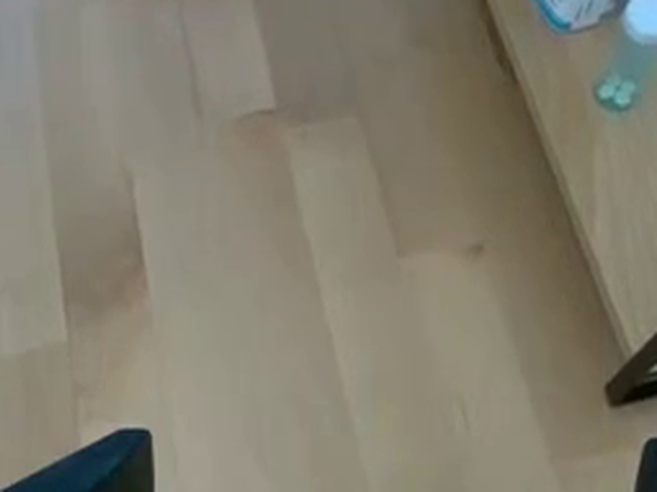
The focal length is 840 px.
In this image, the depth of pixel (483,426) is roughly 427 millimeters.
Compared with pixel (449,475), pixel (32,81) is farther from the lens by 115 millimeters.
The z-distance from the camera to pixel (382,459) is 419 millimeters.
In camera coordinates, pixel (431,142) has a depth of 507 millimeters.
